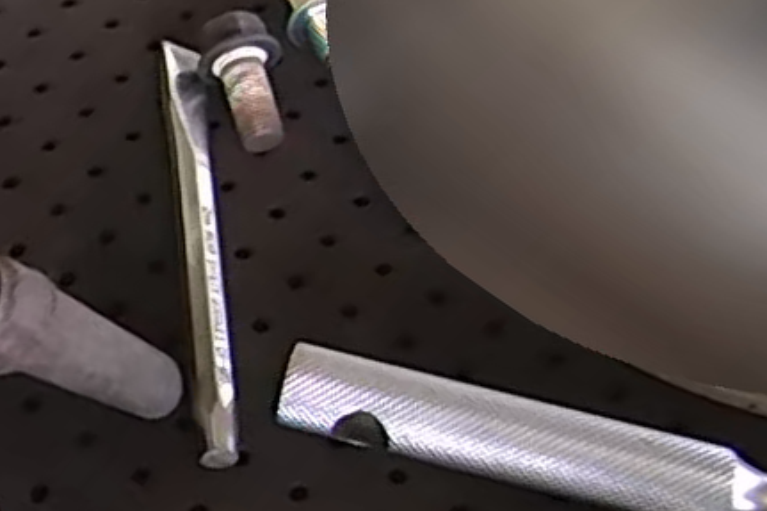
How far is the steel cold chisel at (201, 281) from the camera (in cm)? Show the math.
Endpoints: (179, 46), (222, 470)
True size ≈ 10.8 cm
Size in the image = √((222 − 179)² + (470 − 46)²) = 426 px
Focal length ≈ 1060 px
Distance = focal length × true size ÷ size in the image = 1060 × 10.8 ÷ 426 = 26.9 cm
